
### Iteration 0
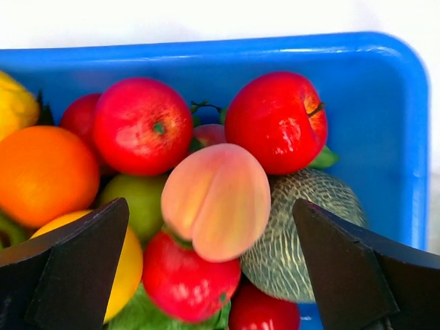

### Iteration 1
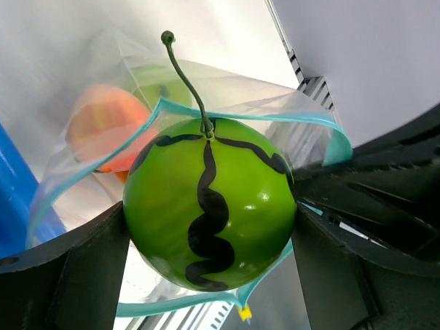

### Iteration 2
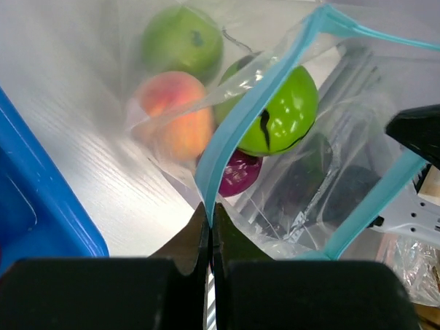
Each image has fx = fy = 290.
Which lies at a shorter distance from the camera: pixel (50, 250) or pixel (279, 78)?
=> pixel (279, 78)
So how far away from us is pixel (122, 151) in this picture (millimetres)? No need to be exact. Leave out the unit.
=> 329
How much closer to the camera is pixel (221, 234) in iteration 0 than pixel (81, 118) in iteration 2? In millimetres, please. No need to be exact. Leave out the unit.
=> 126
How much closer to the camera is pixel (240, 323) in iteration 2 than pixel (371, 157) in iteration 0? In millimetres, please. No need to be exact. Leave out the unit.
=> 205
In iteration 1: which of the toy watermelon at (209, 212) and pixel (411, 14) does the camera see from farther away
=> pixel (411, 14)
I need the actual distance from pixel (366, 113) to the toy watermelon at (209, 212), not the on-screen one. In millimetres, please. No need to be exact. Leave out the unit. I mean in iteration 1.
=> 642
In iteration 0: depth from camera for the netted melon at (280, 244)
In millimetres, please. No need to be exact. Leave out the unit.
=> 207
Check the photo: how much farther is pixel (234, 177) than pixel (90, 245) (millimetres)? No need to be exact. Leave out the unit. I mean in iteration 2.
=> 58
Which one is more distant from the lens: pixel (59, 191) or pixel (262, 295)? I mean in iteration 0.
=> pixel (262, 295)
